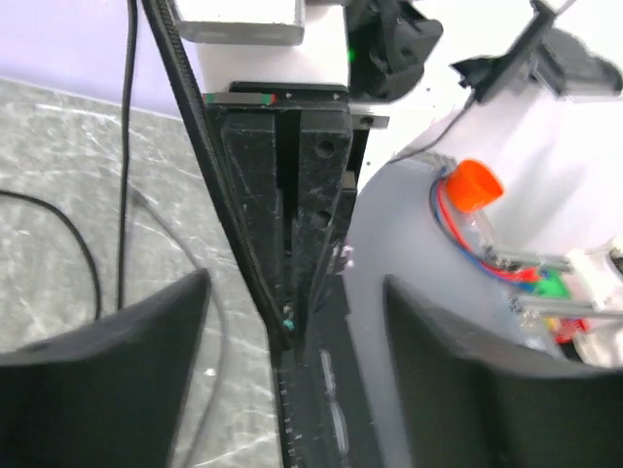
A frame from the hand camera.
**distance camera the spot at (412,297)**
11.3 cm

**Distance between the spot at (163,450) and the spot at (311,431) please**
37.0 cm

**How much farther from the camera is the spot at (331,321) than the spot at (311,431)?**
9.9 cm

